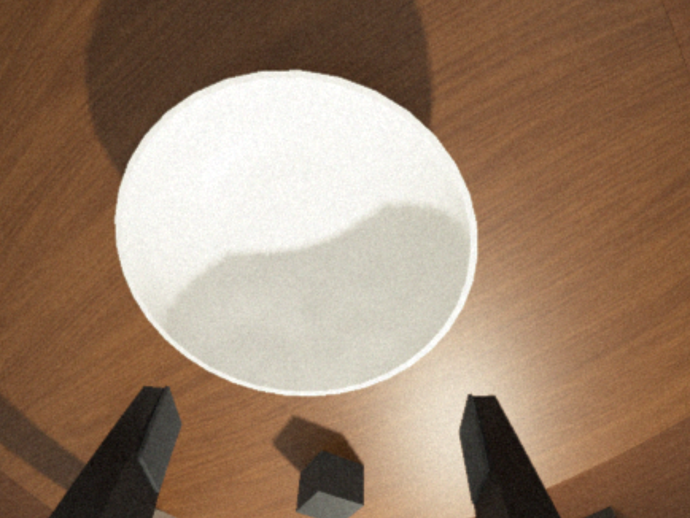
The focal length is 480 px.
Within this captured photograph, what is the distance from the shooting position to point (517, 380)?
31.7 centimetres

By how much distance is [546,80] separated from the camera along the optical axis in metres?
0.216

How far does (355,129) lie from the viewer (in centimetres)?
22.0

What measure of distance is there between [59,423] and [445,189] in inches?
15.39

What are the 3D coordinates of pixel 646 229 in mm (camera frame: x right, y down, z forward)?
(187, -18, 254)

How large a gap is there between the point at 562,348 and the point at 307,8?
0.266 meters

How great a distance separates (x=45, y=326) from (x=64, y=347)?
0.072 ft

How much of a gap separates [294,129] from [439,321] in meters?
0.120

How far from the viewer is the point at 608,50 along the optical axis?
205 mm

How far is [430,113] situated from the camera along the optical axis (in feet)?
0.749

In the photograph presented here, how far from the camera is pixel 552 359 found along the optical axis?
0.307 meters

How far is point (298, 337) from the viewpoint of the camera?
0.897 feet

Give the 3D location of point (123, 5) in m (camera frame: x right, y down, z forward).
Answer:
(-0.114, -0.130, 0.201)

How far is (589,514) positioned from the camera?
1.731m
